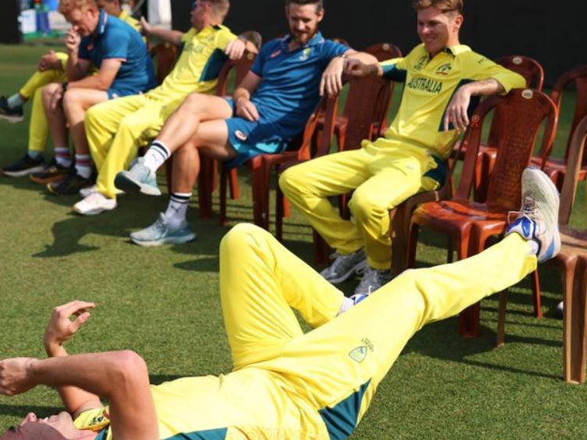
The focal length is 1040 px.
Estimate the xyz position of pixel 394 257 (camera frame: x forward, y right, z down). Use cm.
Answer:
(495, 48, 18)

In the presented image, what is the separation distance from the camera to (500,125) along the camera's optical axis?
198 inches

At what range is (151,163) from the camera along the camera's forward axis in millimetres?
5666

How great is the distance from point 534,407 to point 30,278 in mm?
2812

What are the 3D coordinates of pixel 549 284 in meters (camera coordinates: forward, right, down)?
(5.15, 1.28, 0.32)

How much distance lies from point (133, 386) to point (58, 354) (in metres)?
0.61

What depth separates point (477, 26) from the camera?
1190 cm

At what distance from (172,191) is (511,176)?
2151 millimetres

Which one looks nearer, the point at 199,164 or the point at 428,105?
the point at 428,105

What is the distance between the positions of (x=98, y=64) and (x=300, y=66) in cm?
199

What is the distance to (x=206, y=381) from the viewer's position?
10.5 feet

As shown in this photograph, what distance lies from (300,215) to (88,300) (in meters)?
1.89

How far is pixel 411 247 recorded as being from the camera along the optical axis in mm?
4830

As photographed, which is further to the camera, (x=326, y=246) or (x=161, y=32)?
(x=161, y=32)

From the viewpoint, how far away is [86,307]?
3338 millimetres

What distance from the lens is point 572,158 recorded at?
4.41 m

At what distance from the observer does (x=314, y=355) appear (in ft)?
10.5

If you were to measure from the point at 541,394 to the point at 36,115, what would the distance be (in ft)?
16.6

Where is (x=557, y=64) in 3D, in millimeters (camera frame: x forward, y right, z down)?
(11207, 2869, -1690)

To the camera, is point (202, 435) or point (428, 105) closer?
point (202, 435)

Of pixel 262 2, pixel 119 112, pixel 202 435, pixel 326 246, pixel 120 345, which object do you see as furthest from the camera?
pixel 262 2

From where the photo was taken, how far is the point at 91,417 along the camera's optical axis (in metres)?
3.28

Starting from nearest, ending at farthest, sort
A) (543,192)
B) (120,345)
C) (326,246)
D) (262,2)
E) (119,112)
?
(543,192) < (120,345) < (326,246) < (119,112) < (262,2)
